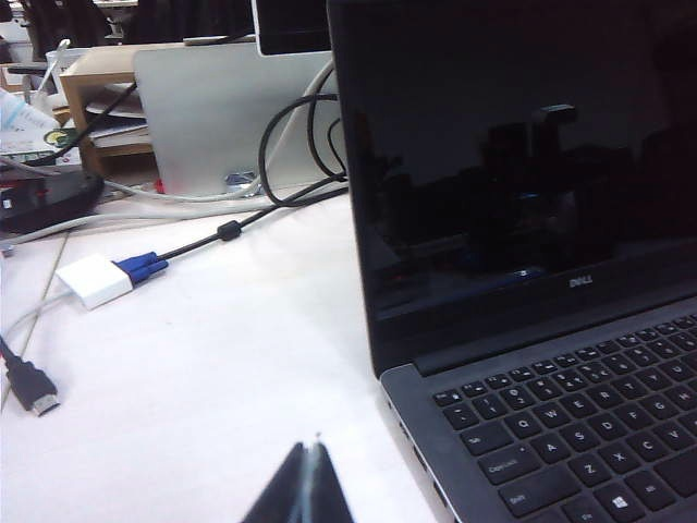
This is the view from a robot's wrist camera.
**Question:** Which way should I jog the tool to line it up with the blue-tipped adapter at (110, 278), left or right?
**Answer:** From what I can see, left.

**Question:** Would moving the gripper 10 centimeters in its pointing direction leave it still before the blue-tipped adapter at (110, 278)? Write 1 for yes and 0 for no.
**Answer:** 1

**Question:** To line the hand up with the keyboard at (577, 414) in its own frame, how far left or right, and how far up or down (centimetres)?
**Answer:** The in-plane displacement from the gripper axis to the keyboard at (577, 414) amounts to 13.0 centimeters to the right and 12.8 centimeters down.

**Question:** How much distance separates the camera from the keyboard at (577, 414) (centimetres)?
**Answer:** About 27.6 centimeters.

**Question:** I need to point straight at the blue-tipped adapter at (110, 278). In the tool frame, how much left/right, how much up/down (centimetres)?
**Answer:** You'd move 19.7 centimeters to the left and 13.0 centimeters down.

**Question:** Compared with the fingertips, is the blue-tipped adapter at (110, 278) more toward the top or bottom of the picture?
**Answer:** The blue-tipped adapter at (110, 278) is closer to the top edge than the fingertips.

